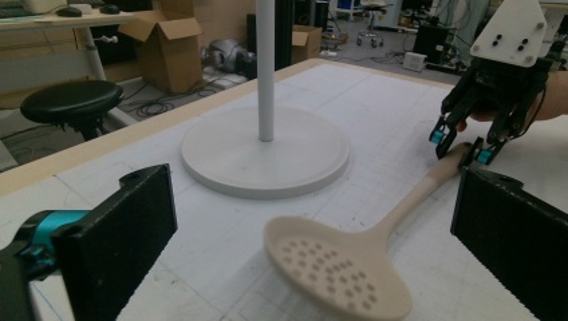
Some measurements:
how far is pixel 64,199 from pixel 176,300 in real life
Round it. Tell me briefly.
The estimated distance from pixel 64,199 to pixel 176,300 is 17cm.
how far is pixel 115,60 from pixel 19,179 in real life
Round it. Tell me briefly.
The estimated distance from pixel 115,60 to pixel 19,179 is 233cm.
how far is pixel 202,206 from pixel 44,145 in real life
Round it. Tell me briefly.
The estimated distance from pixel 202,206 to pixel 44,145 is 182cm.
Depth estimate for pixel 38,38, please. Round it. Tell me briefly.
Pixel 38,38 has a depth from the camera of 158cm.
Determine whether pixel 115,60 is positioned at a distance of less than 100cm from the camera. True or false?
False
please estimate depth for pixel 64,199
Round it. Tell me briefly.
The depth of pixel 64,199 is 27cm.
